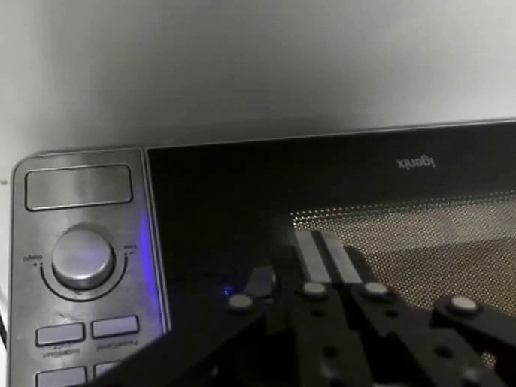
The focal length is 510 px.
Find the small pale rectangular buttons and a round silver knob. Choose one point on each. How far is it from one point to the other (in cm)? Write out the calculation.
Small pale rectangular buttons: at (59, 334), depth ≈ 25.6 cm
Round silver knob: at (83, 258), depth ≈ 26.9 cm
Gap across the image ≈ 3.8 cm
Depth gap = 26.9 − 25.6 = 1.3 cm
Total distance = √(gap across the image² + depth gap²) = √(3.8² + 1.3²) = 4.0 cm
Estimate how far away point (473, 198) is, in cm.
33.0
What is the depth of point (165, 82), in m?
0.289
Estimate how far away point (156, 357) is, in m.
0.102
